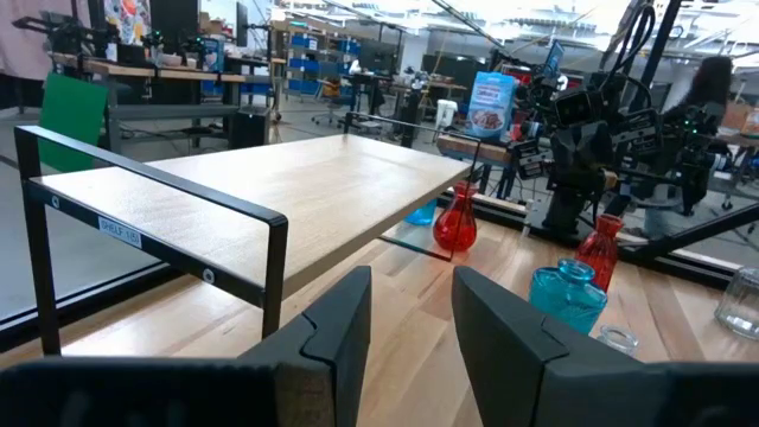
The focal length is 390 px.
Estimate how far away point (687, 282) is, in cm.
61.2
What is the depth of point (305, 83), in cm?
397.1
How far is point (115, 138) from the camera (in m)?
2.512
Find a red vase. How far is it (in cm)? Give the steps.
Location: (454, 231)
Opposite edges: (439, 216), (473, 216)
Size in the image = 473 - 439 = 34 px
Real size ≈ 5.4 cm
Distance = focal length * real size / size in the image = 390 * 5.4 / 34 = 61.9 cm
